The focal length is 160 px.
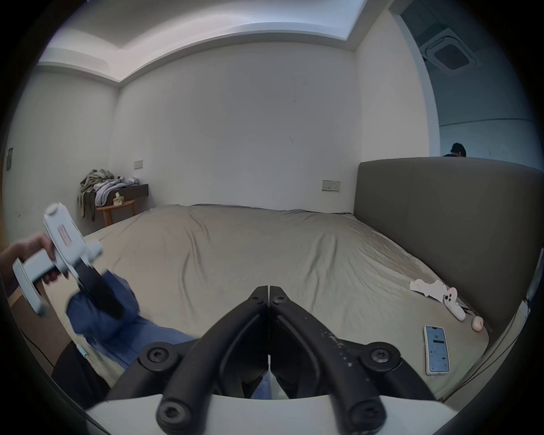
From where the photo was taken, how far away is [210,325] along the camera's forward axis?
30.2cm

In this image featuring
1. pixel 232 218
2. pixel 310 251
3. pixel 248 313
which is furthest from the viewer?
pixel 232 218

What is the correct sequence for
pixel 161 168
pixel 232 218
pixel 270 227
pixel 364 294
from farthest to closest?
pixel 161 168 > pixel 232 218 > pixel 270 227 > pixel 364 294

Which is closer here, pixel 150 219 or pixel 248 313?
pixel 248 313

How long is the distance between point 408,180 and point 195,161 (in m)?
1.73

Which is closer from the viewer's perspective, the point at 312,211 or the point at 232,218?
the point at 232,218

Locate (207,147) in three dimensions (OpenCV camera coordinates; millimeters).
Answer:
(-633, -684, 1391)

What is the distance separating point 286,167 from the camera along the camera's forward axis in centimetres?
139.8

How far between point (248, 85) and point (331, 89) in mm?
806

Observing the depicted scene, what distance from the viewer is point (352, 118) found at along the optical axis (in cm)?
121.3

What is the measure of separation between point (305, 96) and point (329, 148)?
54.9cm

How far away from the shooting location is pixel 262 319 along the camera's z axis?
0.07 metres

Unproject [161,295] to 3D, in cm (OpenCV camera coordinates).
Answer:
(-32.4, 22.7, 36.0)

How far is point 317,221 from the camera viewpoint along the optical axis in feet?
3.84

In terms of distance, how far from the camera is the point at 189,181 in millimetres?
1492

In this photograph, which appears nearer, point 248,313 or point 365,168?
point 248,313

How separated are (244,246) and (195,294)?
1.153ft

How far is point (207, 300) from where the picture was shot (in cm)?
38.1

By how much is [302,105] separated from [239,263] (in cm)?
142.2

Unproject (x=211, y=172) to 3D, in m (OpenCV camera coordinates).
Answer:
(-0.588, -0.441, 1.456)

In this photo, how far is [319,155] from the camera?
1.35 meters

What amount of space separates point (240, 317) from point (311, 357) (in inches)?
1.47

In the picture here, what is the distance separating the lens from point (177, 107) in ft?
4.17
